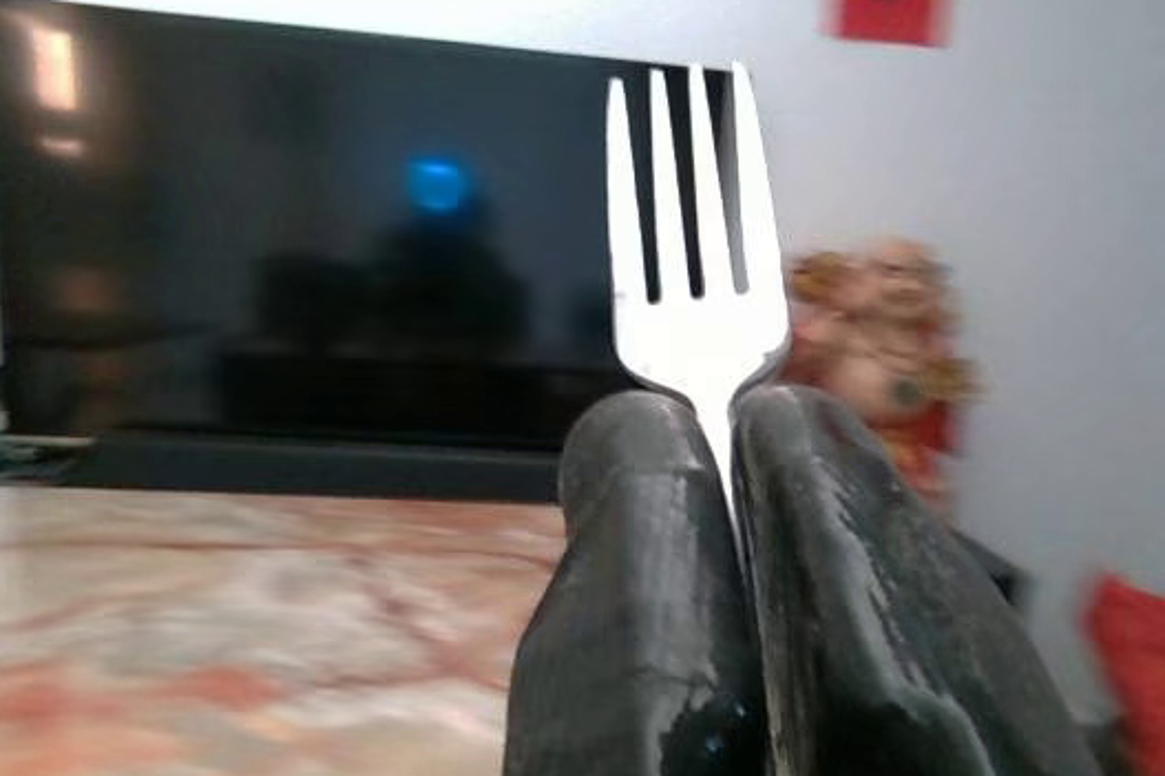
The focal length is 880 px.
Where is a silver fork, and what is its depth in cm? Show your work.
Location: (695, 348)
Edges: (614, 294), (782, 286)
Size in pixels = √((782 - 614)² + (294 - 286)²) = 168 px
Physical size ≈ 2.2 cm
Distance = focal length × physical size / size in pixels = 880 × 2.2 / 168 = 11.5 cm
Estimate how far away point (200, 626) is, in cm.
56.1
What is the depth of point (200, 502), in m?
0.866
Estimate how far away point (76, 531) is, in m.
0.778
